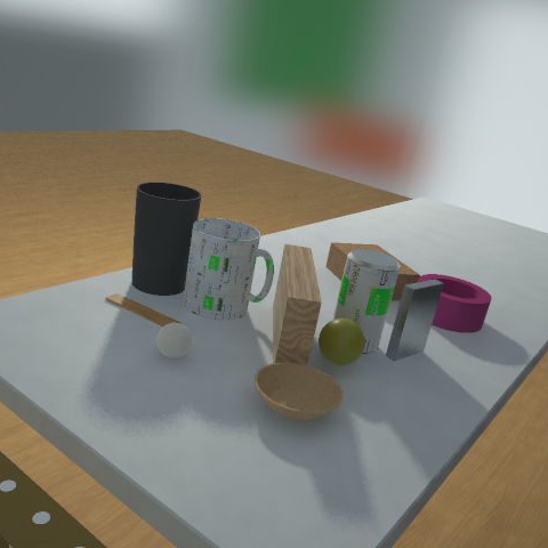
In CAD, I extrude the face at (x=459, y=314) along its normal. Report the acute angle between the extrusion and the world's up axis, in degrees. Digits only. 90
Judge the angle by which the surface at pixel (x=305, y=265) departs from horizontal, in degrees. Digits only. 0
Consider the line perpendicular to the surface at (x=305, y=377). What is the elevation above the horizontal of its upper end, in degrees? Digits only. 40
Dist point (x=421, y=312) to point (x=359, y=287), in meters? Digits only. 0.093
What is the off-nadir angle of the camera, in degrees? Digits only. 69
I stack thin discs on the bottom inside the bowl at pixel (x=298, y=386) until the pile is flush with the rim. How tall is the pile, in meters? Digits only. 0.020
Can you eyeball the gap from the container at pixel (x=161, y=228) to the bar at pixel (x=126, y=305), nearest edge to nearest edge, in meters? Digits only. 0.037
